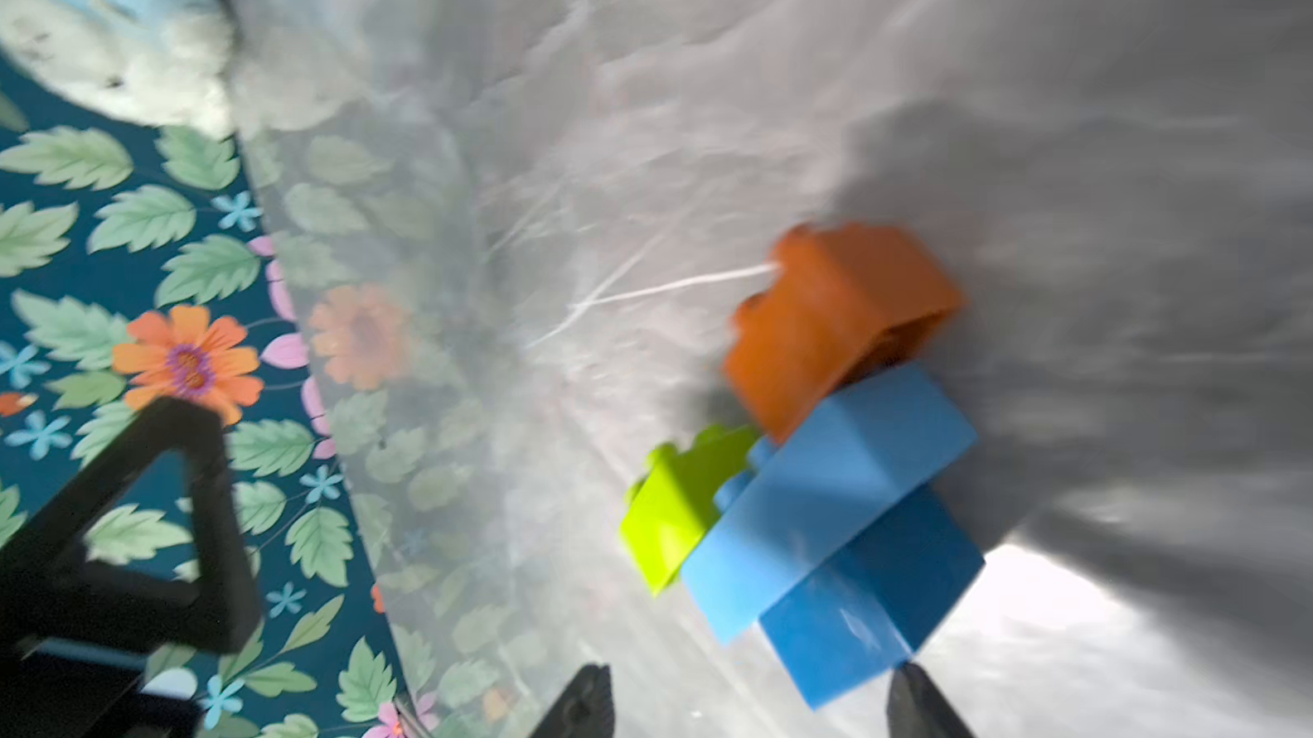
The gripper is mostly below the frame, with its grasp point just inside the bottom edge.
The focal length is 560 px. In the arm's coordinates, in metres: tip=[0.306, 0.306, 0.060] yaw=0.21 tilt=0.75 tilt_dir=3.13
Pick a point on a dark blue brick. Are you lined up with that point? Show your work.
Dark blue brick: at (877, 600)
Going straight down, the gripper lands at: (799, 635)
Offset right in the image ≈ 0.016 m
Offset up in the image ≈ 0.016 m
Image right, in the arm's axes = (cos(yaw), sin(yaw)) = (cos(0.21), sin(0.21)) = (0.978, 0.208)
Image up, in the arm's axes = (-sin(yaw), cos(yaw)) = (-0.208, 0.978)
Move = offset right × image right + offset up × image up = 0.016 × (0.978, 0.208) + 0.016 × (-0.208, 0.978) = (0.012, 0.019) m
New position = tip + move = (0.306, 0.306) + (0.012, 0.019) = (0.318, 0.325) m
Length of the move = √(0.012² + 0.019²) = 0.022 m
Lined up (within 0.02 m)? 0.022 ≥ 0.02, so no
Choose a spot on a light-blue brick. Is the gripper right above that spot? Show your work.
Light-blue brick: at (833, 486)
Going straight down, the gripper lands at: (799, 635)
Offset right in the image ≈ 0.007 m
Offset up in the image ≈ 0.033 m
Image right, in the arm's axes = (cos(yaw), sin(yaw)) = (cos(0.21), sin(0.21)) = (0.978, 0.208)
Image up, in the arm's axes = (-sin(yaw), cos(yaw)) = (-0.208, 0.978)
Move = offset right × image right + offset up × image up = 0.007 × (0.978, 0.208) + 0.033 × (-0.208, 0.978) = (0.000, 0.034) m
New position = tip + move = (0.306, 0.306) + (0.000, 0.034) = (0.306, 0.340) m
Length of the move = √(0.000² + 0.034²) = 0.034 m
Lined up (within 0.02 m)? 0.034 ≥ 0.02, so no
